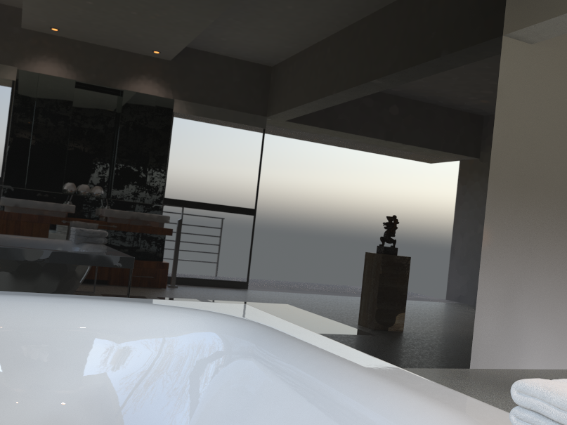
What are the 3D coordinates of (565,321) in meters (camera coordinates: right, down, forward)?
(2.10, 0.81, 4.55)

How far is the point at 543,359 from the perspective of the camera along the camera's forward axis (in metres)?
4.47

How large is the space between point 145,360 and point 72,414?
250 mm

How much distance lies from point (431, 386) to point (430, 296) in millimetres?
2930

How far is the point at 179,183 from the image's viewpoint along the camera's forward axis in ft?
11.2

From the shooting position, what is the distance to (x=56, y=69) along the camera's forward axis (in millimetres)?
3152

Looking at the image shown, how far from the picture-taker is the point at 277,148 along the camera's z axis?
3.63m

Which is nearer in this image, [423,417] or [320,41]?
[423,417]

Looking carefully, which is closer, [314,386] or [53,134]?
[314,386]

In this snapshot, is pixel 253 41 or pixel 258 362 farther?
pixel 253 41

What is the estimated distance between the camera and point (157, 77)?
11.0 ft

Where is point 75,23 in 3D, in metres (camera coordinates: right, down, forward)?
(-1.04, -0.95, 3.19)

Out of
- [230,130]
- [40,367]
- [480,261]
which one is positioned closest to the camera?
[40,367]

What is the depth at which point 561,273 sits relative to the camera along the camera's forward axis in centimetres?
453

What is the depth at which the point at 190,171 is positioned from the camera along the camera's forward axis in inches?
135

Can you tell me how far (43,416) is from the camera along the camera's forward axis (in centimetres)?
178

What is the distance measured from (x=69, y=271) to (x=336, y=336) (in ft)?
5.23

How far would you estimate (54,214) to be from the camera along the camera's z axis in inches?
124

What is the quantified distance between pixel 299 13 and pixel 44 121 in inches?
61.4

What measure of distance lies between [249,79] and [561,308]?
2.87m

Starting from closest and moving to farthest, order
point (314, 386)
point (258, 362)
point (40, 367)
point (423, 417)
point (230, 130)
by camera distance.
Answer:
point (423, 417)
point (314, 386)
point (258, 362)
point (40, 367)
point (230, 130)

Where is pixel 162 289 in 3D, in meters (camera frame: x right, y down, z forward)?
(-0.65, 0.42, 3.37)

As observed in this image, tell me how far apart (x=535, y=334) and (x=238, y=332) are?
10.8 ft
